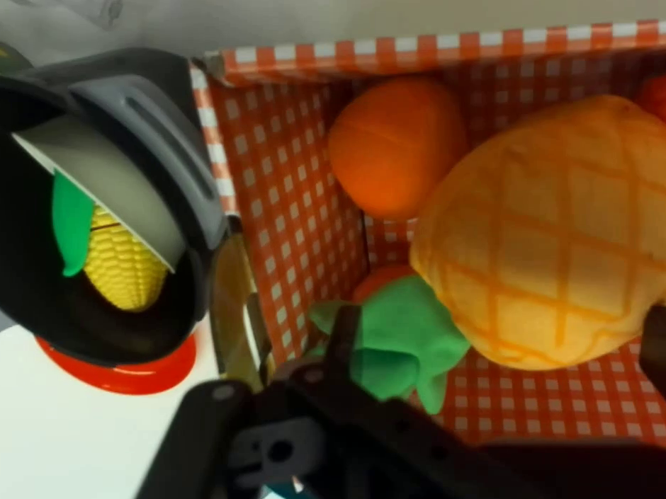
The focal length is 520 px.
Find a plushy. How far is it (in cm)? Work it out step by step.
Location: (569, 221)
Edge pixels: (498, 134), (640, 328)
Size in the image = √((640 − 498)² + (328 − 134)²) = 240 px
Physical size ≈ 7.3 cm
Depth = focal length × physical size / size in the image = 520 × 7.3 / 240 = 15.8 cm
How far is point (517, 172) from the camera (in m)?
0.15
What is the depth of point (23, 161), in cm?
22.0
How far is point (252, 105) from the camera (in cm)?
15.9
